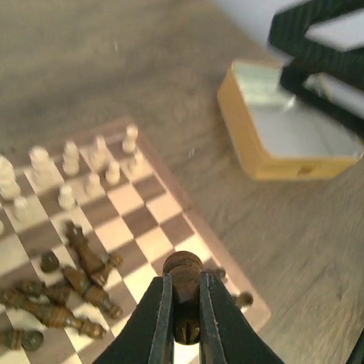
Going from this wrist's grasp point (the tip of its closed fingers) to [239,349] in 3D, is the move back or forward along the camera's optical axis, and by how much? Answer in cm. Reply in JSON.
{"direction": "back", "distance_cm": 4.2}

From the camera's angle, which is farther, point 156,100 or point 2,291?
point 156,100

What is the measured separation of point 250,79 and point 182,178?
228 mm

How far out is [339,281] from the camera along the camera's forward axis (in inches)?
15.03

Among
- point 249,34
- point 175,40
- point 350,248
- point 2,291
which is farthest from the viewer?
point 249,34

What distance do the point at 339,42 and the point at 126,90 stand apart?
42.5 centimetres

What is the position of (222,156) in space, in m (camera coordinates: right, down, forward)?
(0.059, -0.038, 0.432)

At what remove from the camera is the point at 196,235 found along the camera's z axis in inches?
12.78

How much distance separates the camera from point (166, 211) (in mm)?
329

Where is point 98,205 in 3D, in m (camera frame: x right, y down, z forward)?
(-0.087, 0.025, 0.308)

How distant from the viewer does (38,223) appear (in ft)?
0.92

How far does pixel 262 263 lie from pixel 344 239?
0.490 ft

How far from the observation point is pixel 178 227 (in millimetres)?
323

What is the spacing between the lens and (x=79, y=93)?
41.1 centimetres

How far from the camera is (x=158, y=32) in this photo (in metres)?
0.54

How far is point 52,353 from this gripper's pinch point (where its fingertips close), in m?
0.20

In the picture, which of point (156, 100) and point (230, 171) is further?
point (156, 100)

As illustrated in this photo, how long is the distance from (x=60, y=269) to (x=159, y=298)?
22.2 cm

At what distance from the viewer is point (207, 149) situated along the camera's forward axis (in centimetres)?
42.9

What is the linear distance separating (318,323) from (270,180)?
7.68 inches

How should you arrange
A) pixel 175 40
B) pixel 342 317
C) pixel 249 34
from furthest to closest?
pixel 249 34 → pixel 175 40 → pixel 342 317

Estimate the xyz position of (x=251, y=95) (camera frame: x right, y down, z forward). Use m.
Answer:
(0.120, -0.151, 0.514)

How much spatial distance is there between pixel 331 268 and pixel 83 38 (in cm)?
50.1

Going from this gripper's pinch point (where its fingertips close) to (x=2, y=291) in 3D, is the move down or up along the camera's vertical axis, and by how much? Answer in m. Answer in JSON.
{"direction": "down", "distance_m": 0.051}

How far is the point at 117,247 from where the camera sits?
29.2 cm

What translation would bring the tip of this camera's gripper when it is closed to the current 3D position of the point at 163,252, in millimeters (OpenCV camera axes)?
(-20, 37, 208)
